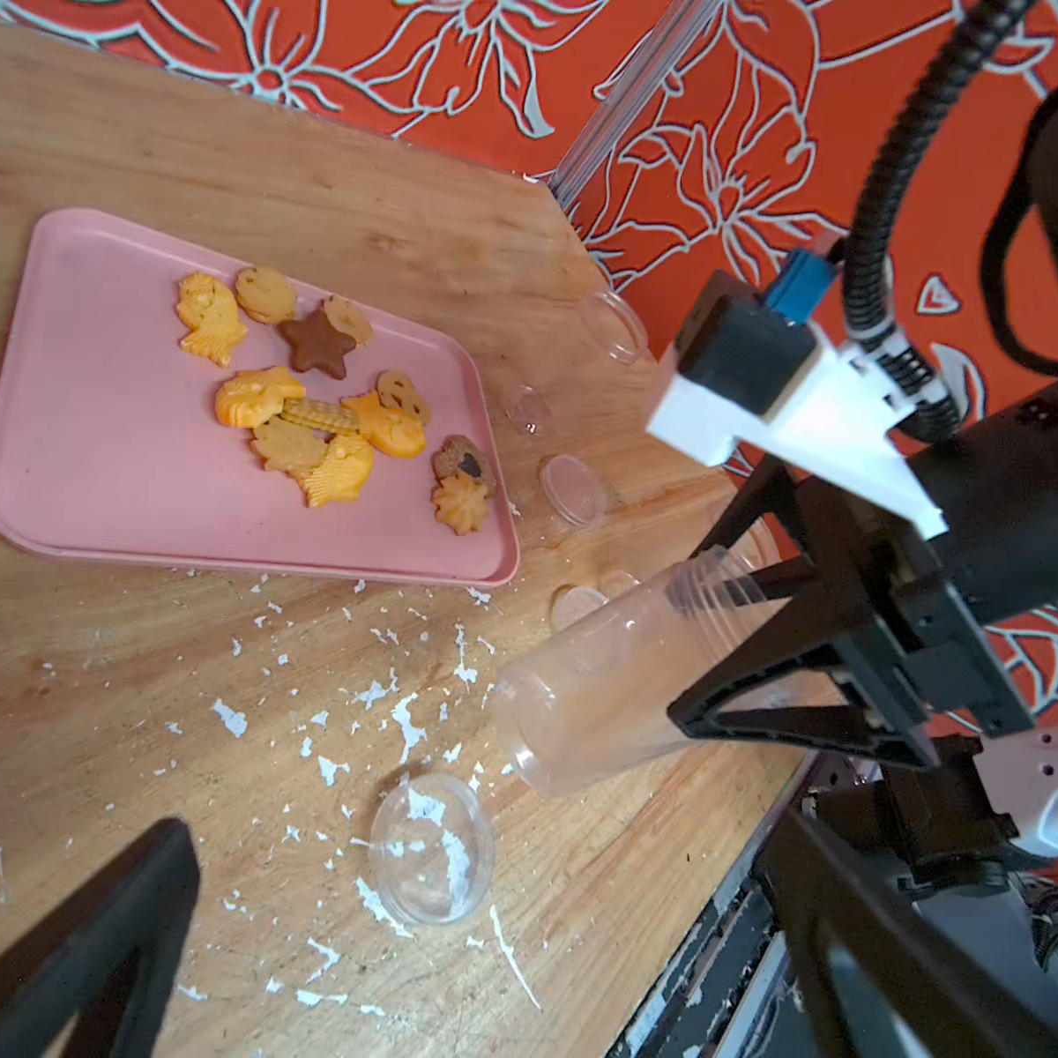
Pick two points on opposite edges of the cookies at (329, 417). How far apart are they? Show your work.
Physical size ≈ 4.8 cm
Edge pixels: (282, 407), (358, 424)
Size in pixels = sqrt((358 - 282)^2 + (424 - 407)^2) = 78 px
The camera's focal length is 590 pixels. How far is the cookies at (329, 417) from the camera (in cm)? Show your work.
Distance = focal length * physical size / size in pixels = 590 * 4.8 / 78 = 36.3 cm
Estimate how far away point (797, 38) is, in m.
0.672
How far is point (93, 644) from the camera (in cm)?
26.7
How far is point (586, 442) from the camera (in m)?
0.584
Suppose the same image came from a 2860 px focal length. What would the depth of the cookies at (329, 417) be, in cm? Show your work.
Distance = focal length * physical size / size in pixels = 2860 * 4.8 / 78 = 176.0 cm
